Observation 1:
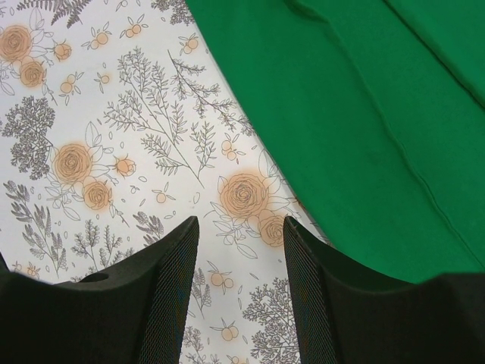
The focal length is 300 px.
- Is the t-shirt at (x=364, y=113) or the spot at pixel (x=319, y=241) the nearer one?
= spot at pixel (x=319, y=241)
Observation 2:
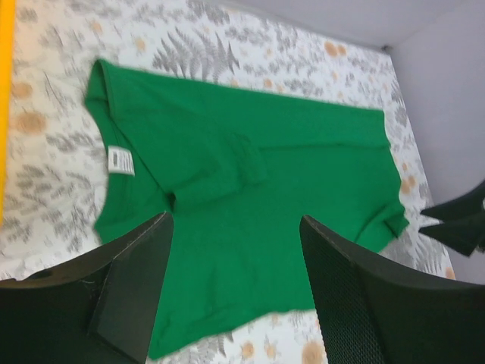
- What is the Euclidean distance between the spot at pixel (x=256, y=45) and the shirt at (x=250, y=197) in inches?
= 11.3
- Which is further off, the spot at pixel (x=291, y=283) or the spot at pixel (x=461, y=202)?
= spot at pixel (x=461, y=202)
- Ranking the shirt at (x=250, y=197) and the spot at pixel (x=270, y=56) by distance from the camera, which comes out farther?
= spot at pixel (x=270, y=56)
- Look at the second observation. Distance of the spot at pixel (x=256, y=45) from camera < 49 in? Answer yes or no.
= yes
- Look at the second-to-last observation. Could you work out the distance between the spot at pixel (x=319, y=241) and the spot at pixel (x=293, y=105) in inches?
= 6.9
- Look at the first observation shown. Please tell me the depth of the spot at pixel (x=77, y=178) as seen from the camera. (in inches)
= 11.3
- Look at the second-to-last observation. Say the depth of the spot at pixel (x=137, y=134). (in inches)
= 11.1
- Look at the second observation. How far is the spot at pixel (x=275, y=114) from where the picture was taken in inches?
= 20.2
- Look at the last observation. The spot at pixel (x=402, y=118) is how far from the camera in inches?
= 29.6
